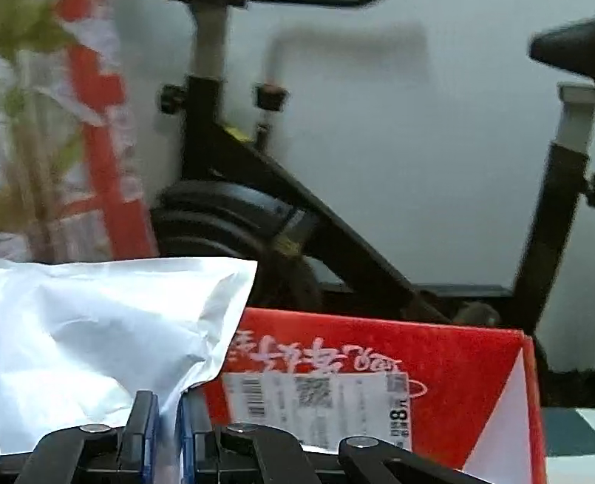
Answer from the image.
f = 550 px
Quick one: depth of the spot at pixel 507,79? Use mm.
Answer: Depth: 953 millimetres.
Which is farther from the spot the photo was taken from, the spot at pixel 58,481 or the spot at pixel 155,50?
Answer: The spot at pixel 155,50 is more distant.
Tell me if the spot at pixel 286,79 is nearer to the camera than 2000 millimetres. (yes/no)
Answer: yes
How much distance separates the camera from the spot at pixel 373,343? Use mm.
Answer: Somewhere near 330 millimetres.
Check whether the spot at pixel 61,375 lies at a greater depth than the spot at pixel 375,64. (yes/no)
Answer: no
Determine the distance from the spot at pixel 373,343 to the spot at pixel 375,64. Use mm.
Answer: Approximately 807 millimetres.
